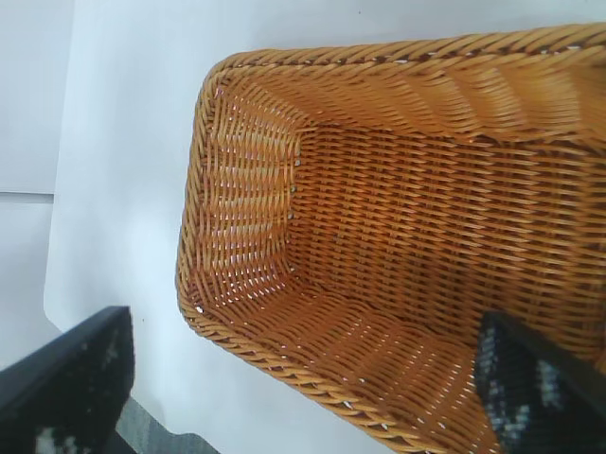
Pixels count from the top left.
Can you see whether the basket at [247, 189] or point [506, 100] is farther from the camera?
The basket at [247, 189].
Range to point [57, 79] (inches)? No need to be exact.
25in.
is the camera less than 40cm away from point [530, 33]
Yes.
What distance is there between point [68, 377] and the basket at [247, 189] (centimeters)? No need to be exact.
27cm.
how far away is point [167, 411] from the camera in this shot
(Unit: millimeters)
499mm.
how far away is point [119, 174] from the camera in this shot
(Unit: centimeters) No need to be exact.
56cm.
